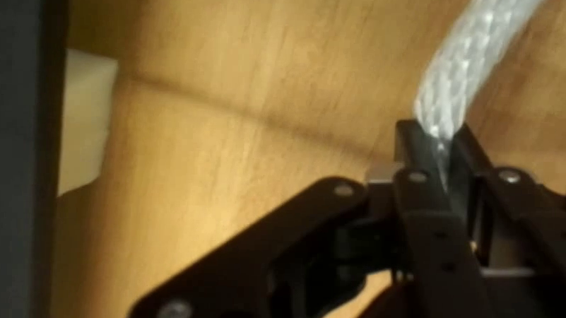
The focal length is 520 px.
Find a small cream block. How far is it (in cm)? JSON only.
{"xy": [84, 124], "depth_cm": 19.0}
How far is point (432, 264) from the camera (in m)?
0.09
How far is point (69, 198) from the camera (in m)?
0.22
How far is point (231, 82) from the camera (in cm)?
19.2
